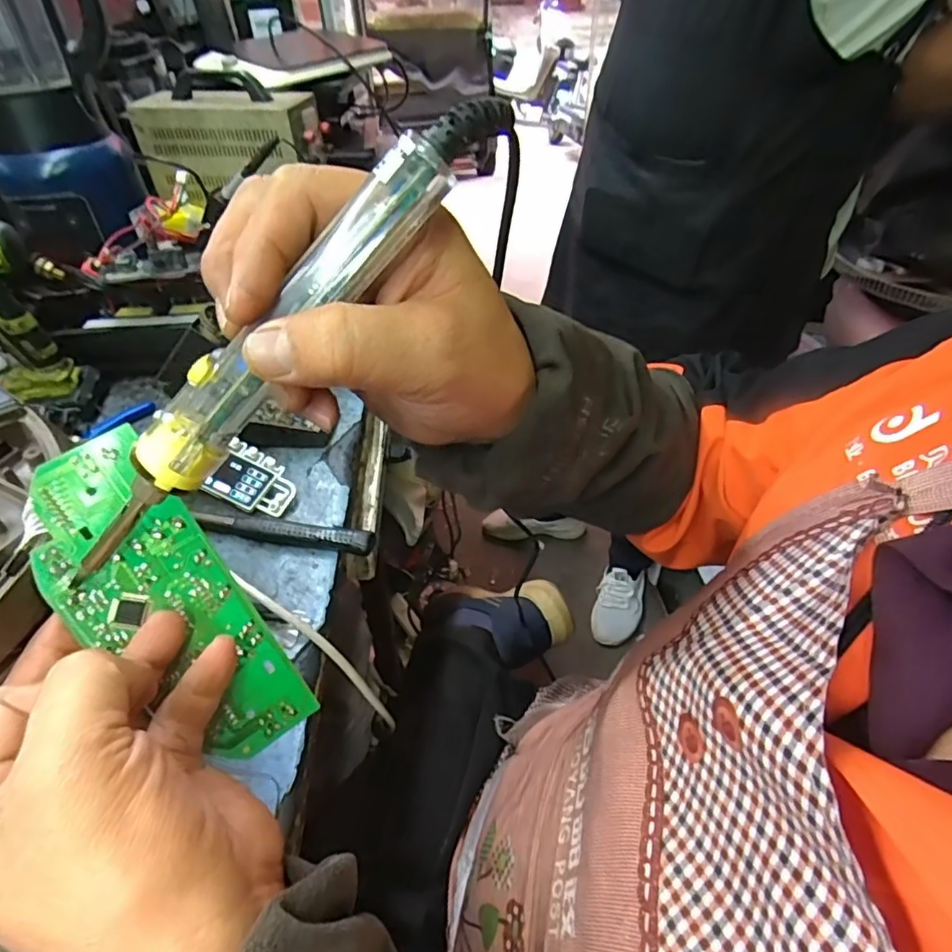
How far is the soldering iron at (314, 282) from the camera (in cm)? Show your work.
Edges: (509, 102), (70, 586)
True size across the view ≈ 22.1 cm
Apparent size = √((509 − 70)² + (586 − 102)²) = 653 px
Focal length ≈ 580 px
Distance = focal length × true size / apparent size = 580 × 22.1 / 653 = 19.6 cm
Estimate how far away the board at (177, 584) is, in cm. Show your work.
Edges: (50, 459), (254, 755)
True size across the view ≈ 15.8 cm
Apparent size = √((254 − 50)² + (755 − 459)²) = 359 px
Distance = focal length × true size / apparent size = 580 × 15.8 / 359 = 25.5 cm
